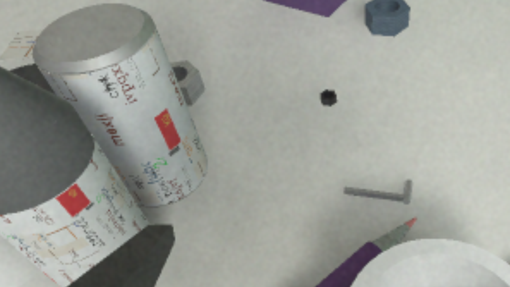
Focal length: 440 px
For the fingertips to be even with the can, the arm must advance 135 mm.
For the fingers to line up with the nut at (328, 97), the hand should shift 9 mm left.
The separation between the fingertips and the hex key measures 185 mm.
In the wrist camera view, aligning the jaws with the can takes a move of 121 mm left and 1 mm up.
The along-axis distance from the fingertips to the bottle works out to 61 mm.
